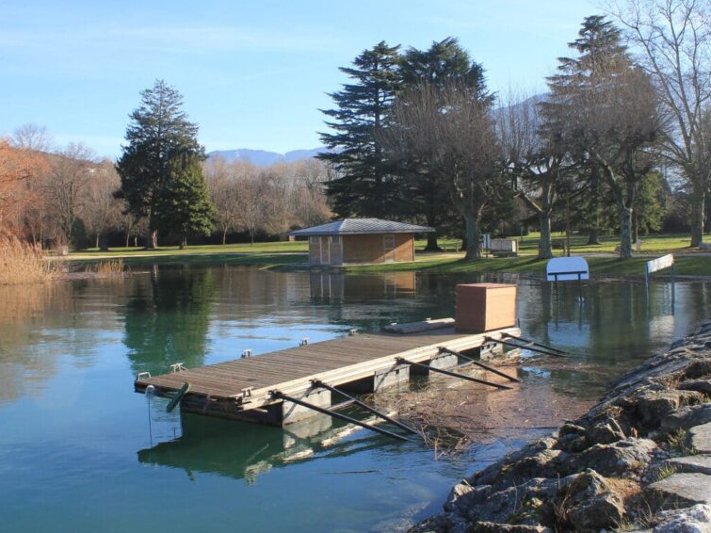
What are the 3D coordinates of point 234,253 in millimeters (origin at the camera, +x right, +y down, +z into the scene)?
(-10253, -1084, 66740)

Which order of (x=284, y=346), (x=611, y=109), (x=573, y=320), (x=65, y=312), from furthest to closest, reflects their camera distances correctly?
(x=611, y=109) → (x=65, y=312) → (x=573, y=320) → (x=284, y=346)

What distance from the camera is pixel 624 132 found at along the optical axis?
37591 millimetres

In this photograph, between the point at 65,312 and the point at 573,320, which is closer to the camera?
the point at 573,320

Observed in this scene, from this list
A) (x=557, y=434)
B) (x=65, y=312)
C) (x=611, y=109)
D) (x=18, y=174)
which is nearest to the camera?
(x=557, y=434)

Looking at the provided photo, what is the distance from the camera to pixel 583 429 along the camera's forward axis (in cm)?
859

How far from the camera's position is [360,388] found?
14341 mm

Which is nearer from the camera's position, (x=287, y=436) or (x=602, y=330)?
(x=287, y=436)

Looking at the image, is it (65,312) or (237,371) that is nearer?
(237,371)

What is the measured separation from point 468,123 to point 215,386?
3498 centimetres

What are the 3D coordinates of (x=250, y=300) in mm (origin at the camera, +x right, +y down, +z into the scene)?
(-4315, 1403, 32150)

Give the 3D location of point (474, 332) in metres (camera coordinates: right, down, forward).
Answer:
(2.64, 1.47, 17.59)

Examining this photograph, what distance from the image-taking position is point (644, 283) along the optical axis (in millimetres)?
33399

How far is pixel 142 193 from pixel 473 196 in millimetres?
40320

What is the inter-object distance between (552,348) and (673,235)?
53598mm

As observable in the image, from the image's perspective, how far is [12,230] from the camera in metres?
52.3

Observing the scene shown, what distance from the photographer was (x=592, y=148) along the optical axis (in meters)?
38.5

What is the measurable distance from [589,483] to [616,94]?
34.6 metres

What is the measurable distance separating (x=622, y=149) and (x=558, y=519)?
35320 mm

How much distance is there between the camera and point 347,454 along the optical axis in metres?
10.7

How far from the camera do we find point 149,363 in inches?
693

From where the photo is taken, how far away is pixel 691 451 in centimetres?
665

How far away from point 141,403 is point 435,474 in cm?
628
